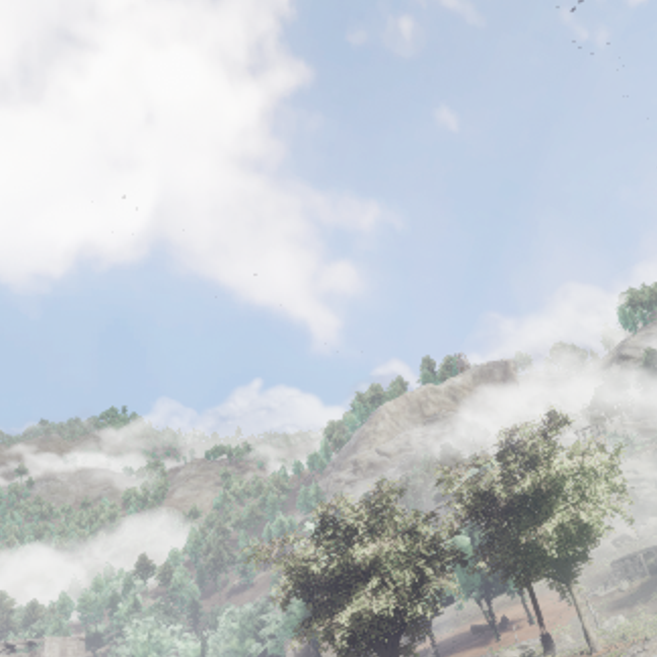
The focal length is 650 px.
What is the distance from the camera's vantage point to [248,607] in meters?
74.1

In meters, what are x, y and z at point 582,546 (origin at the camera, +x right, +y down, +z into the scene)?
(11.85, 10.22, 27.92)

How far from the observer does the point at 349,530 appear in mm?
30171

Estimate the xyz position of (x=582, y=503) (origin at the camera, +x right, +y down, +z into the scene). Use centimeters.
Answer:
(1130, 788, 2667)

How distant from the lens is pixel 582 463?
26686 millimetres

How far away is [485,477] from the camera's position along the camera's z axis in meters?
29.5

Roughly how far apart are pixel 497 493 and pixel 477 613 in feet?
171

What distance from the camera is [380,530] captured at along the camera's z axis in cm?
2989

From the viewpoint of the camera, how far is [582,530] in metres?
27.4

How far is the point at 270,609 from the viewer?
71.9 metres

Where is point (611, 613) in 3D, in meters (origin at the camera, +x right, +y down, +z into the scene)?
(24.38, 24.69, 51.33)

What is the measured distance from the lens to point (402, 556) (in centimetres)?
2804

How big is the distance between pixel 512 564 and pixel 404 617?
27.2 feet

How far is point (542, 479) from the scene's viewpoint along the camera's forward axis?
94.3 feet
